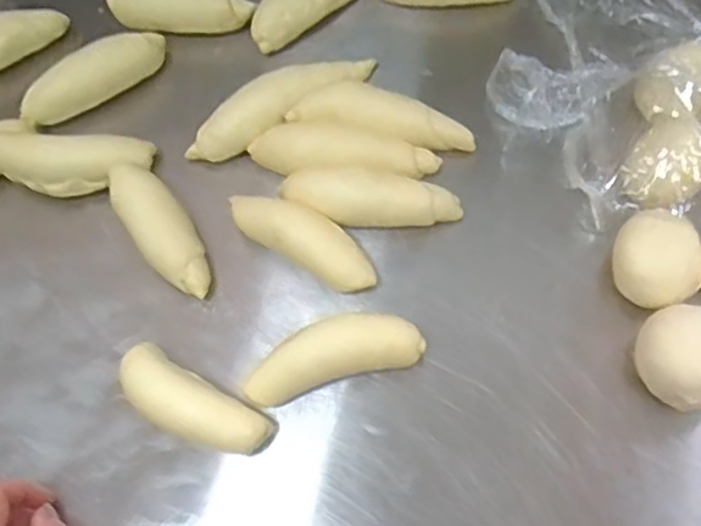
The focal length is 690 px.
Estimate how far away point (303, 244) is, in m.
0.430
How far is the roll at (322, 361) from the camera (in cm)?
41.3
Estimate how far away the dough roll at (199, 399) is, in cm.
40.5
